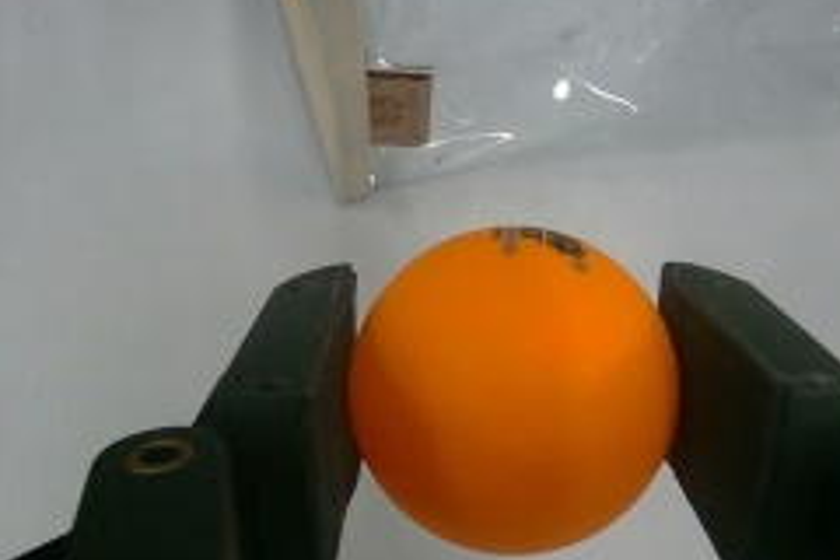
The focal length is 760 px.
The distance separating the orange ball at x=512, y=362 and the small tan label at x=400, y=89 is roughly 5 inches.
